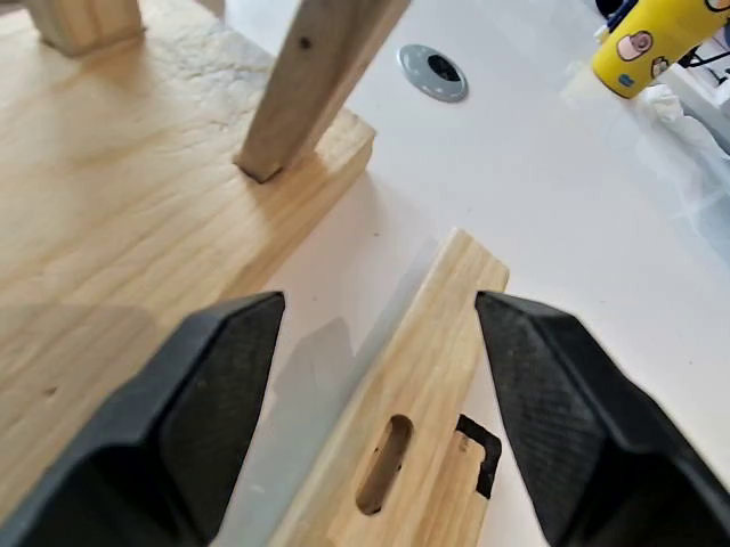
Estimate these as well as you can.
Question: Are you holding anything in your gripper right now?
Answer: No, my gripper is open and doesn't appear to be holding anything.

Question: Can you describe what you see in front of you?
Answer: I see a white tabletop with several pale wooden pieces on it, including a thick board with wooden posts standing on it and a separate piece with an elongated slot. My two dark gripper fingers are in the foreground. A round grey fitting is set into the table, and a yellow object with cartoon-like pictures is in the top right corner.

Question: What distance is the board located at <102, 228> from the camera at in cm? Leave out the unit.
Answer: 10.5

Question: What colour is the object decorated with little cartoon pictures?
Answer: It is yellow.

